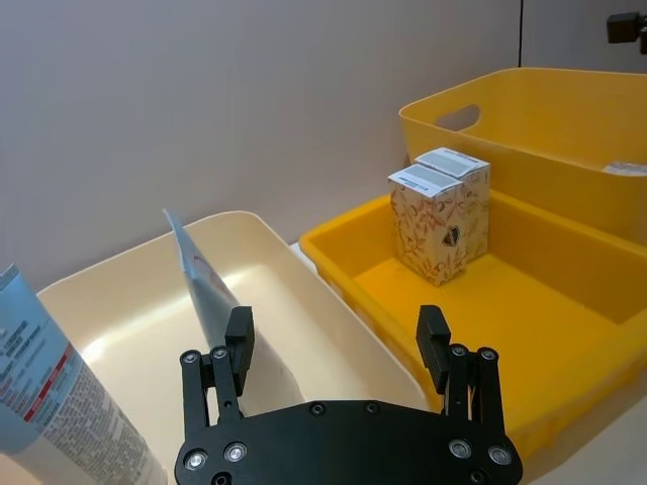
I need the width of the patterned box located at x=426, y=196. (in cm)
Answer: ~6.5 cm
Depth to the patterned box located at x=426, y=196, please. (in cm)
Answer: ~32.7 cm
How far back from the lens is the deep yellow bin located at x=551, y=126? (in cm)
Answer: ~51.0 cm
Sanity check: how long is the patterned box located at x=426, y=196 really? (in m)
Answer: ~0.108 m
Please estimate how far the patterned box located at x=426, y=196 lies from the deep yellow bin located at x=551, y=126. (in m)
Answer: ~0.301 m
